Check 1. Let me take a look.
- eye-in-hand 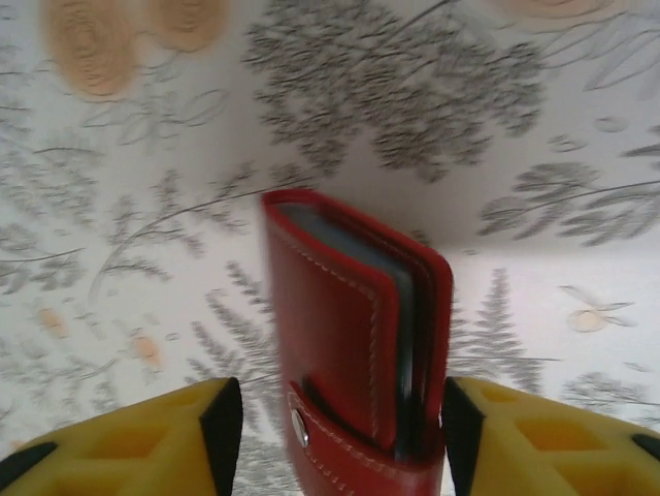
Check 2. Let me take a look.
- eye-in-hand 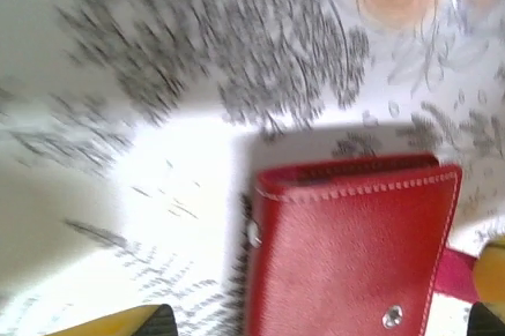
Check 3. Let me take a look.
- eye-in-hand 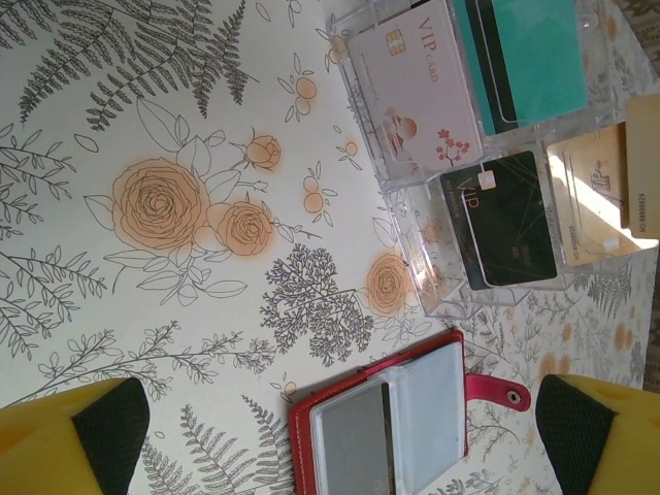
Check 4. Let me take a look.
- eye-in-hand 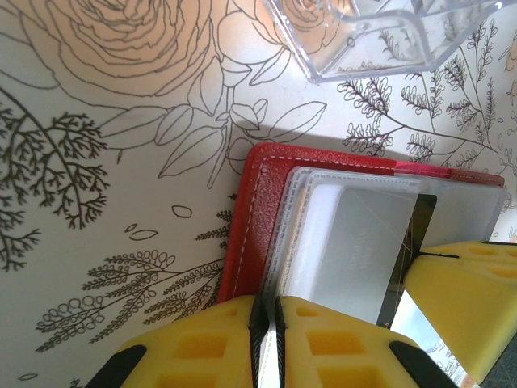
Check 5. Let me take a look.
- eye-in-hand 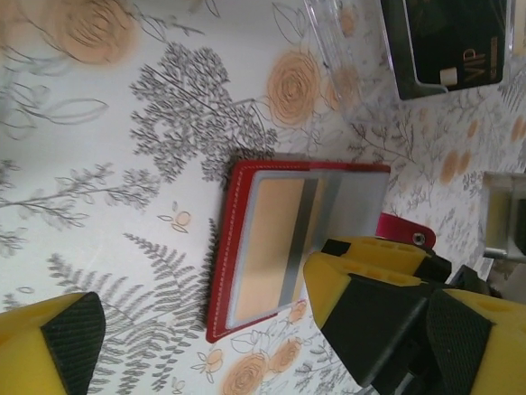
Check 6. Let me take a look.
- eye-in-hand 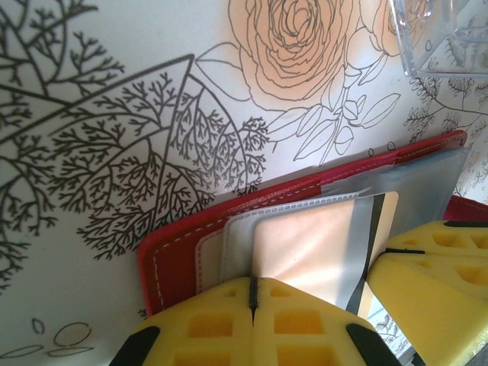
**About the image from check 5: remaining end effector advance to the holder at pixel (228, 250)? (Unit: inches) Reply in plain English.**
3 inches from the fingertips.

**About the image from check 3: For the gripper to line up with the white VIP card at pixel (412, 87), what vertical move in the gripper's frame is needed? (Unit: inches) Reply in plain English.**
Looks like 2 inches up.

